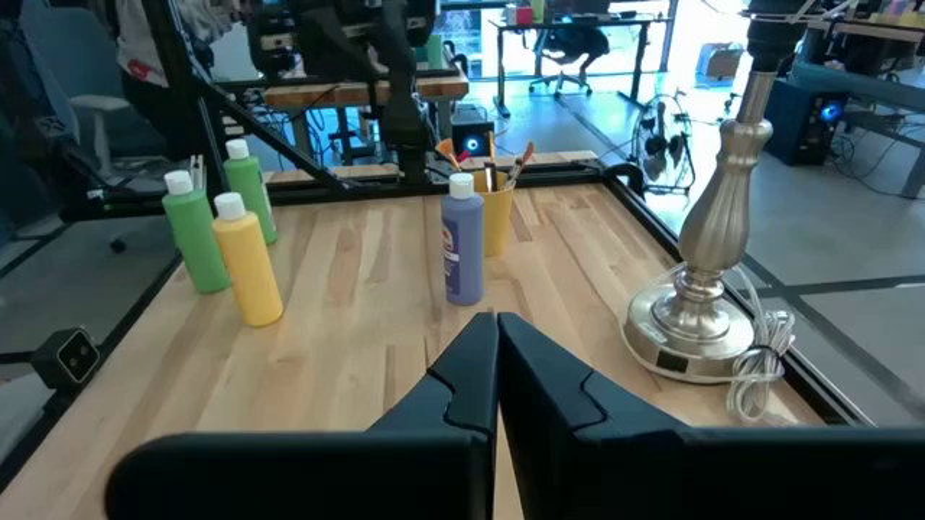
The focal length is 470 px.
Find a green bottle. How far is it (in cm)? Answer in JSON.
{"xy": [188, 208], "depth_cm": 56.9}
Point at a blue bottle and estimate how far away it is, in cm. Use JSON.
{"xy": [460, 204], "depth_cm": 52.7}
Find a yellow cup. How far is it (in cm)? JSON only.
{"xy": [499, 200], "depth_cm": 64.0}
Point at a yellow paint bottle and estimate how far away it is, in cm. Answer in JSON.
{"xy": [236, 226], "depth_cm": 50.2}
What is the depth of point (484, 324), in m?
0.098
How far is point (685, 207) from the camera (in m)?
2.543
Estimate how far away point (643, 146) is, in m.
2.569
